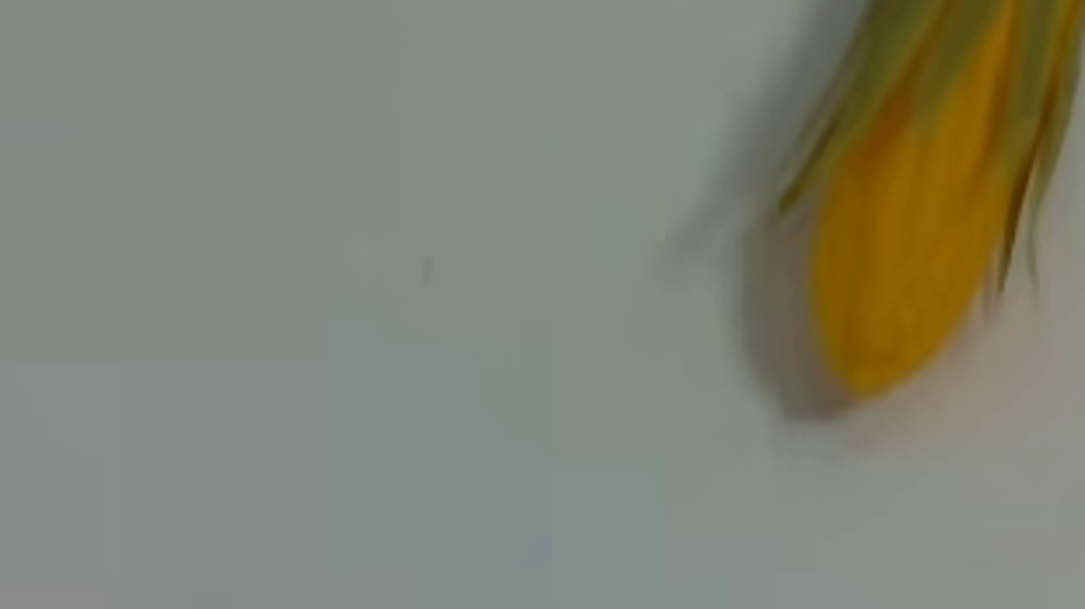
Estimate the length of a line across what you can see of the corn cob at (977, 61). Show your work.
Real size ≈ 4.9 cm
Endpoints: (864, 12), (1073, 102)
Size in pixels = sqrt((1073 - 864)^2 + (102 - 12)^2) = 228 px
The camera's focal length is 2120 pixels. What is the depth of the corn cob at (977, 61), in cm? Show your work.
Depth = focal length * real size / size in pixels = 2120 * 4.9 / 228 = 45.6 cm
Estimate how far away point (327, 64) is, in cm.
51.2
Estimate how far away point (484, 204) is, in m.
0.480
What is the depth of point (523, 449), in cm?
43.7
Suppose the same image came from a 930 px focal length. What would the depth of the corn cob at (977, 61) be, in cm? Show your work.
Depth = focal length * real size / size in pixels = 930 * 4.9 / 228 = 20.0 cm
